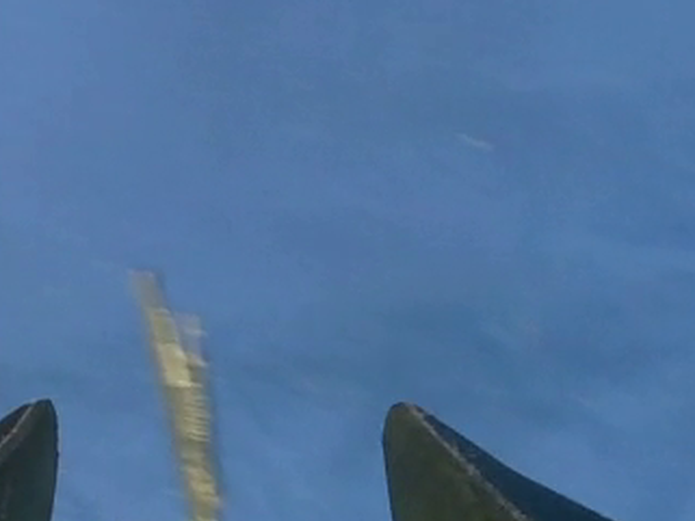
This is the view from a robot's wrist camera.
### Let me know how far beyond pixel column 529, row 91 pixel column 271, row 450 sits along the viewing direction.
0.066 m

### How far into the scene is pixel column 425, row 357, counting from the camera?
0.337 m

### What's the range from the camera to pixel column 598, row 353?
0.315 m

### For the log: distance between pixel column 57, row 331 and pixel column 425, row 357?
0.182 m

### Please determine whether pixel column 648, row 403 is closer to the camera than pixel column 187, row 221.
yes

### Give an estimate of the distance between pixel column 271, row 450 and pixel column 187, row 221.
0.108 m

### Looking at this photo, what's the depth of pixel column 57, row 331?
0.400 m

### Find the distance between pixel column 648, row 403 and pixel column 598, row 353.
0.024 m

